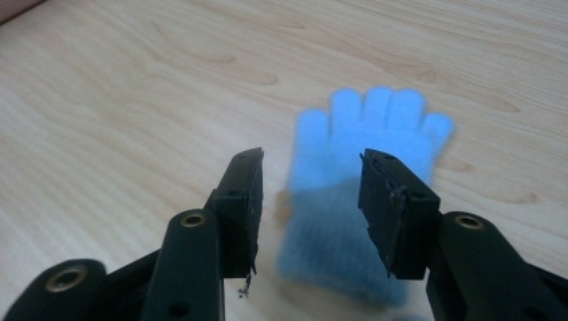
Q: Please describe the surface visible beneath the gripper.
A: The surface is a pale, smooth one with a wood-grain pattern.
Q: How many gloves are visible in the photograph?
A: One glove
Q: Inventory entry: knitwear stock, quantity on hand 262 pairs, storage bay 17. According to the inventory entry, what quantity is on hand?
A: 262 pairs
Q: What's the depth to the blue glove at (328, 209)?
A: Approx. 5.7 in.
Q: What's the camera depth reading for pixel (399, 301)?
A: Approx. 5.1 in.
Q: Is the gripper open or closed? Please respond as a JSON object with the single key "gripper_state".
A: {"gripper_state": "open"}
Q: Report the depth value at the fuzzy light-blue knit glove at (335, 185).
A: Approx. 5.9 in.
